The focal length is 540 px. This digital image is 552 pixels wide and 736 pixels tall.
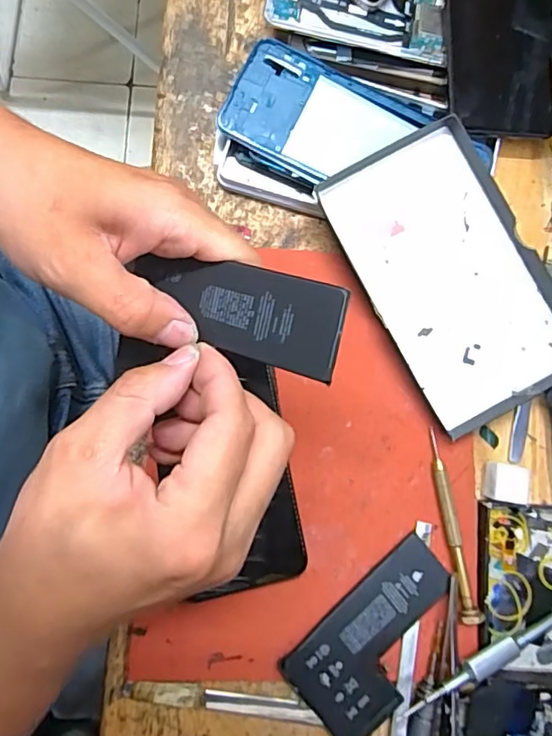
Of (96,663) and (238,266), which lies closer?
(238,266)

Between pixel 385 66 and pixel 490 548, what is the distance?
329 mm

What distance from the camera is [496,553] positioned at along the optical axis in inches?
13.80

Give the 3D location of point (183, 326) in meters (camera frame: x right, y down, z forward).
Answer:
(-0.041, -0.019, 0.239)

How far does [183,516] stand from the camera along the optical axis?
19.4 cm

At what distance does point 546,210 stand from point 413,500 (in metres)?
0.222

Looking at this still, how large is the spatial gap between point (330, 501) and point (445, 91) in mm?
291

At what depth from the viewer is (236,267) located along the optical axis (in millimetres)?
233

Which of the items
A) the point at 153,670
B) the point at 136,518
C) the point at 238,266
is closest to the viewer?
the point at 136,518

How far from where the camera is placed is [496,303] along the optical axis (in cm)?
34.7

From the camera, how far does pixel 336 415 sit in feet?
1.147

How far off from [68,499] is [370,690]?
226mm

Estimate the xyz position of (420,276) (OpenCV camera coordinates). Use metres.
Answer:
(0.094, -0.061, 0.346)

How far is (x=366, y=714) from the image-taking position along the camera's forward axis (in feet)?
1.099

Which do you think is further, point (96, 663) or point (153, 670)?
point (96, 663)

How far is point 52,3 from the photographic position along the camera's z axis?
1.058 m

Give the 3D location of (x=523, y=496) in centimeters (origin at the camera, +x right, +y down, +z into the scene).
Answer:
(15.0, 7.5, 34.1)

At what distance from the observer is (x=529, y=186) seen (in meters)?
0.374

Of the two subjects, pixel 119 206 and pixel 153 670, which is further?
pixel 153 670

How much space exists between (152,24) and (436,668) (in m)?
1.280

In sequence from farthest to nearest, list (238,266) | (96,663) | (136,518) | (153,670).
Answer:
1. (96,663)
2. (153,670)
3. (238,266)
4. (136,518)

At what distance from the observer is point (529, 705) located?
347 millimetres

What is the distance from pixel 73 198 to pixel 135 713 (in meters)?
0.286
